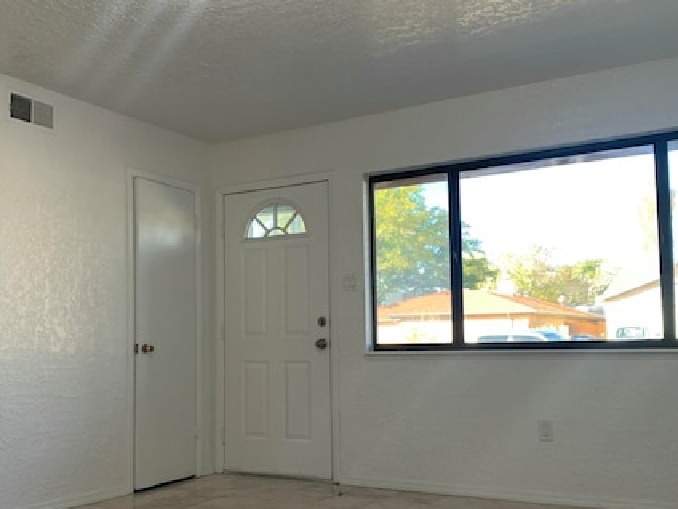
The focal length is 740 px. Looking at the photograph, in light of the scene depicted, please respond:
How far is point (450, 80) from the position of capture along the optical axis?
4344mm

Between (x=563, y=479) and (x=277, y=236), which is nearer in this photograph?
(x=563, y=479)

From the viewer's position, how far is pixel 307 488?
470cm

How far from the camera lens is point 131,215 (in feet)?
15.8

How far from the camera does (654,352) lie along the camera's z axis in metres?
3.97

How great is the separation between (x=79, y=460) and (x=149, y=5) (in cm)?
262

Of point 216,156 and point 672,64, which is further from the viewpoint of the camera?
point 216,156

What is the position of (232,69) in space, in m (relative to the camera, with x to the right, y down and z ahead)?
(-0.58, -1.01, 4.07)

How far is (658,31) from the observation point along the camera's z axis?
145 inches

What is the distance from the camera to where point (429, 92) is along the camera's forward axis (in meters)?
4.54

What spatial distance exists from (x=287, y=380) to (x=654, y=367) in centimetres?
239

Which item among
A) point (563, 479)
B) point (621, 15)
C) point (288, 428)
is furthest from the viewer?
point (288, 428)

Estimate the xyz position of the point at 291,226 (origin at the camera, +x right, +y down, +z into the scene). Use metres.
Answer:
(-0.34, -0.20, 5.28)

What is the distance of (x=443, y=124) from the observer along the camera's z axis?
4.71 metres

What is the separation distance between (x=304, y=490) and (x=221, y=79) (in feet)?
8.45

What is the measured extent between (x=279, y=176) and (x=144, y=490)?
232cm

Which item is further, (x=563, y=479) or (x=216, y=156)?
(x=216, y=156)

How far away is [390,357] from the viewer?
476cm

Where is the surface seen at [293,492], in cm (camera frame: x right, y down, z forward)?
(-29, 150, 460)

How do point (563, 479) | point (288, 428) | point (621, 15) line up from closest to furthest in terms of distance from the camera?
point (621, 15) < point (563, 479) < point (288, 428)

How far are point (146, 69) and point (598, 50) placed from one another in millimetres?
2415

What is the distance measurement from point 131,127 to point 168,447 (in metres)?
2.16

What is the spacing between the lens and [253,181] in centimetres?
542
